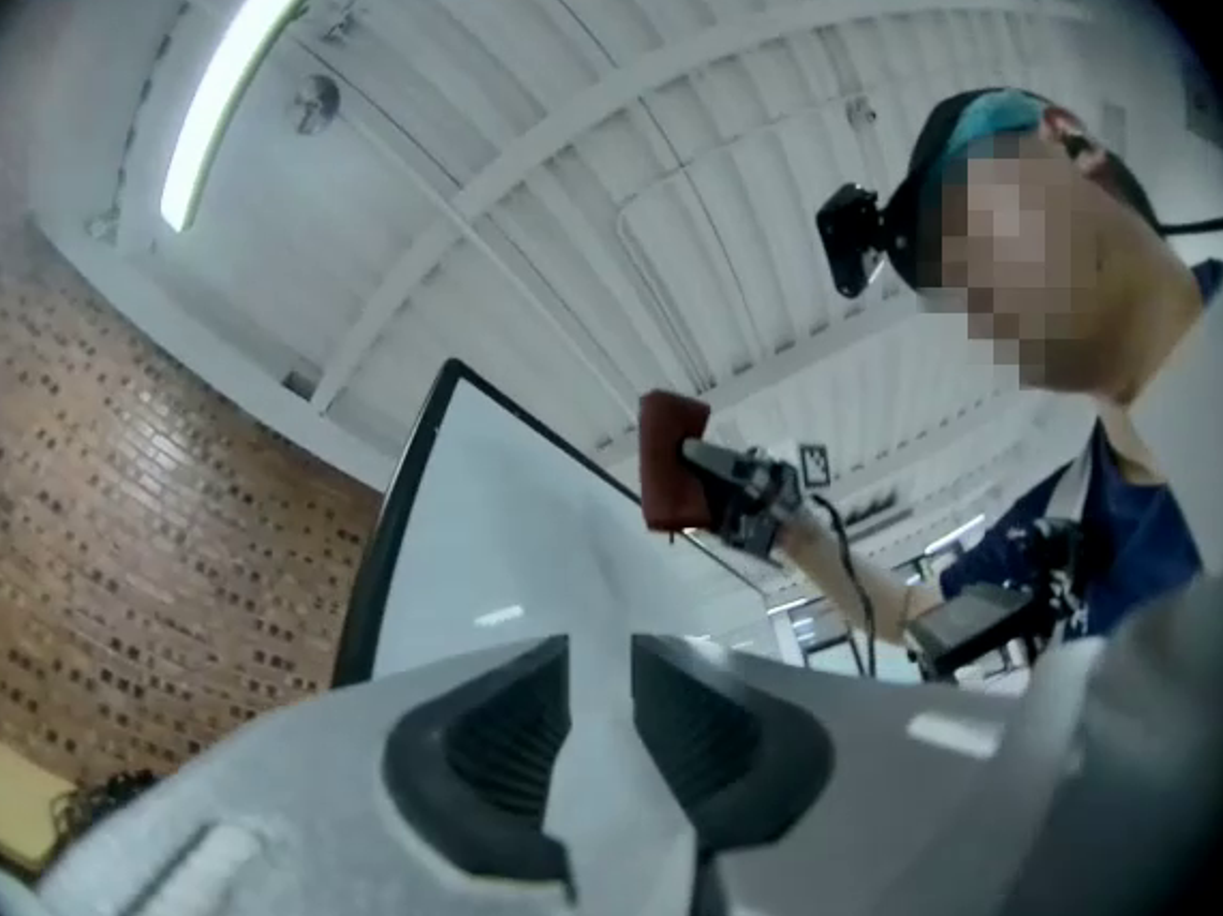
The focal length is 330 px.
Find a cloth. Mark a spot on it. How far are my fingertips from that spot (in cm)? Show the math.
Where the fingertips would meet: at (613, 634), depth ≈ 11.0 cm
Cloth: at (672, 458), depth ≈ 33.6 cm
Forward = object depth − fingertip depth = 33.6 − 11.0 = 22.6 cm
Right of the fingertips ≈ 7.7 cm
Down from the fingertips ≈ -8.1 cm
Straight-line distance = √(forward² + right² + down²) = √(22.6² + 7.7² + (-8.1)²) = 25.2 cm
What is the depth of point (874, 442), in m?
2.359
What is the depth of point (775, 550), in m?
0.328
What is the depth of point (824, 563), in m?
0.314
